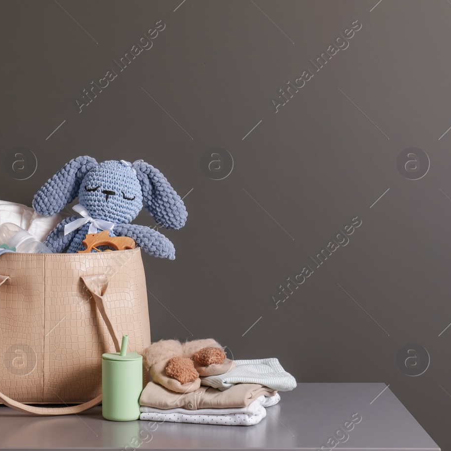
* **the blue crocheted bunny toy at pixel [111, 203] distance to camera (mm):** 1525
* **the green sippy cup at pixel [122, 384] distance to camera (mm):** 1385
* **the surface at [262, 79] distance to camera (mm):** 1767
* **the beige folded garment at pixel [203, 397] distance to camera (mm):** 1398
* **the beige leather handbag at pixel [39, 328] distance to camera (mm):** 1412
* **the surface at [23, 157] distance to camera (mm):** 1787
